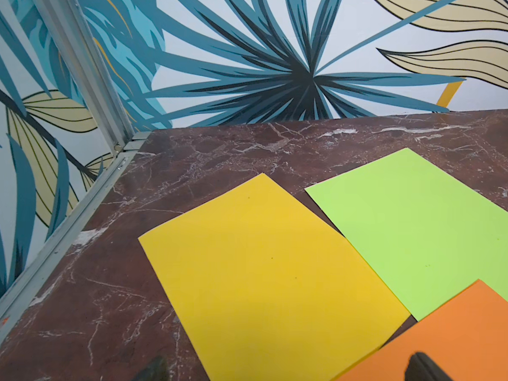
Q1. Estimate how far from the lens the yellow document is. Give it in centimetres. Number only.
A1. 21.8

